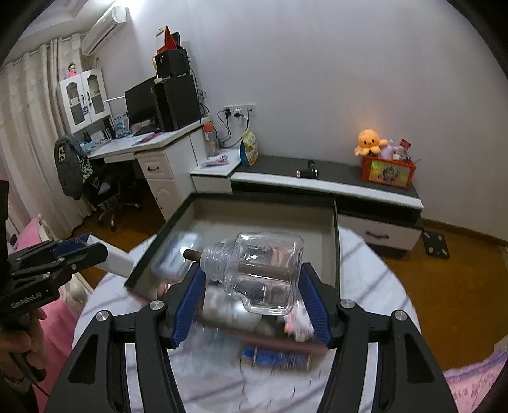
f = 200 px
pos of the bottle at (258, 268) relative to cam, x right, y down, z forward, in cm
Answer:
0.4, 2.8, 10.5
